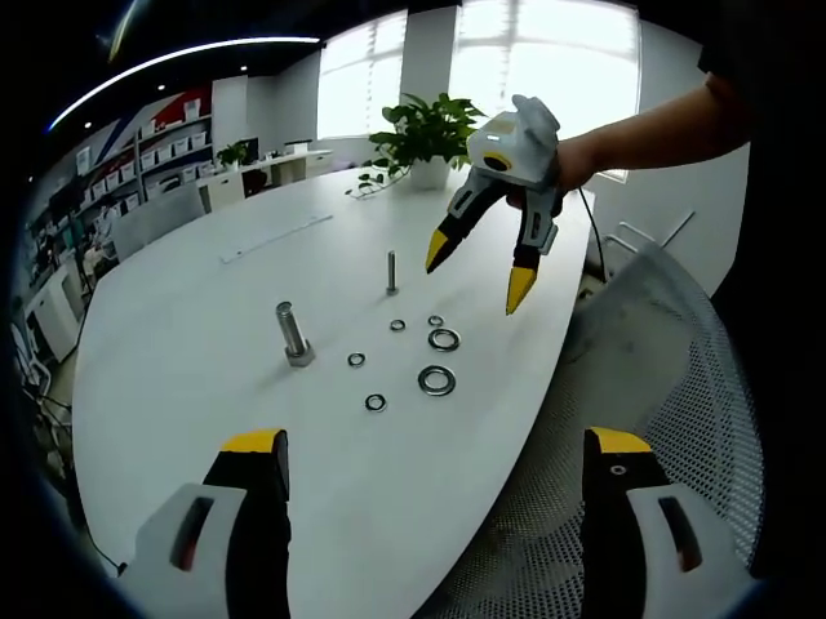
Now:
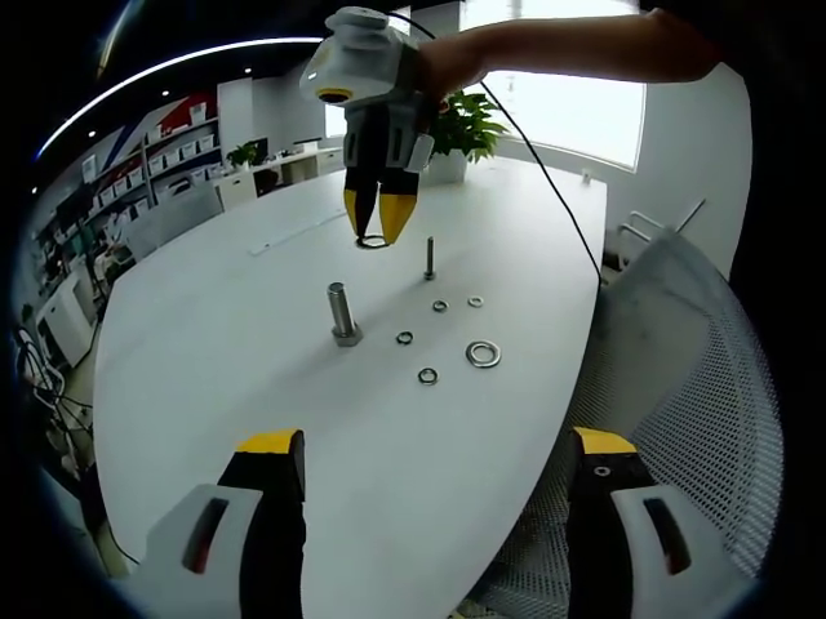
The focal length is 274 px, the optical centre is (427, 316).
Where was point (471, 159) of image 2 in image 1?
[455, 166]
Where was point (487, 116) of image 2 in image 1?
[472, 122]
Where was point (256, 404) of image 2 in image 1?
[210, 420]
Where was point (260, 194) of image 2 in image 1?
[248, 194]
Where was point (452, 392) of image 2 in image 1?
[401, 418]
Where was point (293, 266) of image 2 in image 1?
[260, 276]
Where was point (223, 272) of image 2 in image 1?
[195, 280]
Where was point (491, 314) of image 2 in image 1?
[451, 334]
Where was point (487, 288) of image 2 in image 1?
[450, 305]
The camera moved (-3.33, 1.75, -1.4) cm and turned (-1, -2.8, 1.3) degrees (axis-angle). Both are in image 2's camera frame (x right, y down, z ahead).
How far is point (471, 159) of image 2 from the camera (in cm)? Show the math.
Same point in image 1: (455, 166)
Lens distortion: too large to triangulate
Estimated depth ≈ 93.4 cm
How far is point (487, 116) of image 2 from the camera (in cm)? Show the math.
Same point in image 1: (472, 122)
Lens distortion: too large to triangulate
Estimated depth ≈ 71.9 cm
